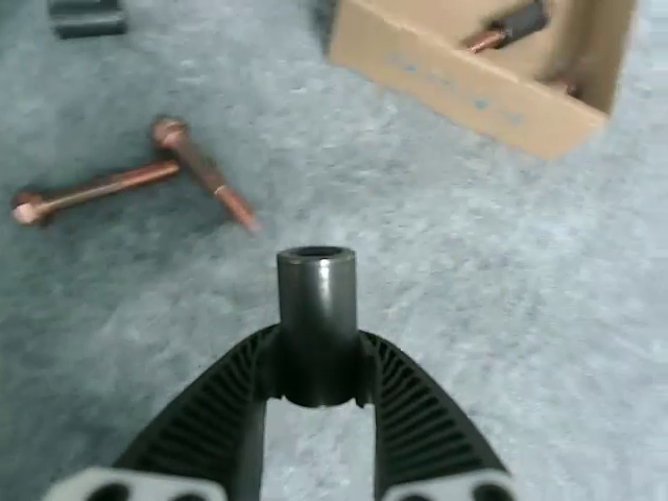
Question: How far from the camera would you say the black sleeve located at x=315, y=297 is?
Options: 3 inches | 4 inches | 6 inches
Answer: 4 inches

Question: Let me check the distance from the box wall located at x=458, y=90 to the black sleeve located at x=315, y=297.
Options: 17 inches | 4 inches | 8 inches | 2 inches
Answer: 8 inches

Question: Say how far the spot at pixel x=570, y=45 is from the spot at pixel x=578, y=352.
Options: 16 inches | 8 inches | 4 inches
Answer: 8 inches

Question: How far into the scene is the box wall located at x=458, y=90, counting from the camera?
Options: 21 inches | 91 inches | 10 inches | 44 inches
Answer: 10 inches

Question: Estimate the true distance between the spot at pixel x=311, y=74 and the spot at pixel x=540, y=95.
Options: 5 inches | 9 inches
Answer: 5 inches

